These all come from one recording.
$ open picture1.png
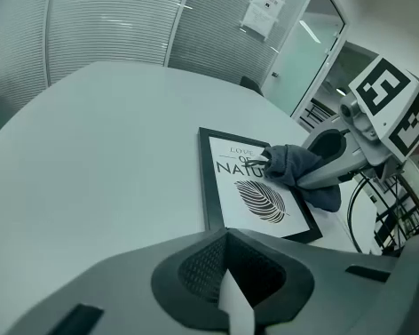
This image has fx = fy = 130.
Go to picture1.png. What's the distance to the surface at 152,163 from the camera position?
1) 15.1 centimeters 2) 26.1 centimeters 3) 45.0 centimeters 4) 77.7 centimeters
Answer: 1
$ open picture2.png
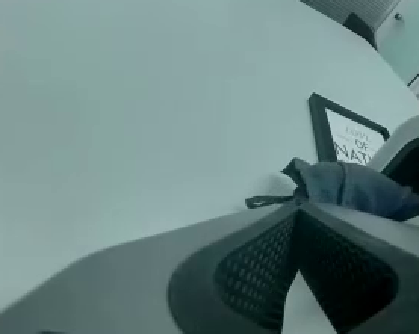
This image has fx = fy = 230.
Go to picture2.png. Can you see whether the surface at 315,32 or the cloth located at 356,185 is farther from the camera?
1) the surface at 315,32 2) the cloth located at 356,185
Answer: 1
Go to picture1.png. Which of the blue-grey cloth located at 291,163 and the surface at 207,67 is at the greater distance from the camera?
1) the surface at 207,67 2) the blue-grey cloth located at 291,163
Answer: 1
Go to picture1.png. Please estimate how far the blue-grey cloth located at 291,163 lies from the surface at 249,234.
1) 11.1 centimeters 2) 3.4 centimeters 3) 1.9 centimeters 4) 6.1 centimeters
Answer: 1
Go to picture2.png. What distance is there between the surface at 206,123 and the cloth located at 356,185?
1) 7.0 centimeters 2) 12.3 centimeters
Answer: 2
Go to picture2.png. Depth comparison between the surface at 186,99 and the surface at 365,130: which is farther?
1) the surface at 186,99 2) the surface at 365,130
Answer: 2
